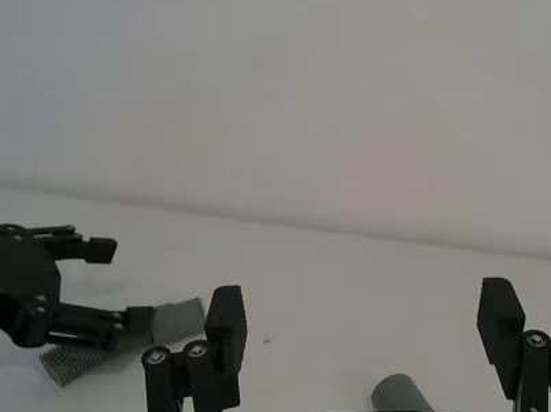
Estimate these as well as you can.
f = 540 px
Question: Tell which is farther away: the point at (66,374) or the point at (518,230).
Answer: the point at (518,230)

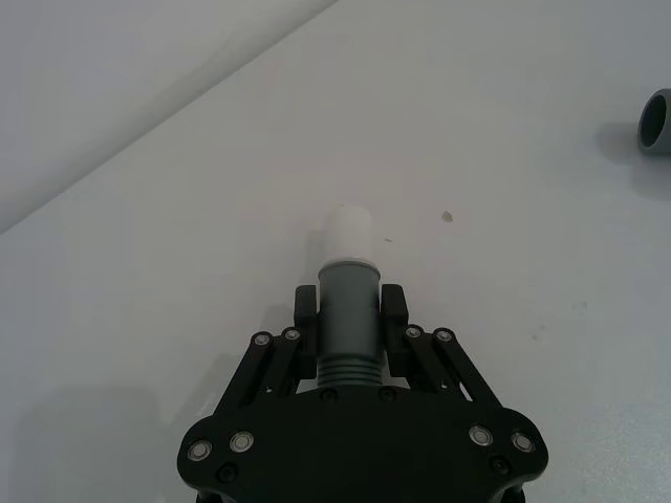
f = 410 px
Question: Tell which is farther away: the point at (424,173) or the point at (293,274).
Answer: the point at (424,173)

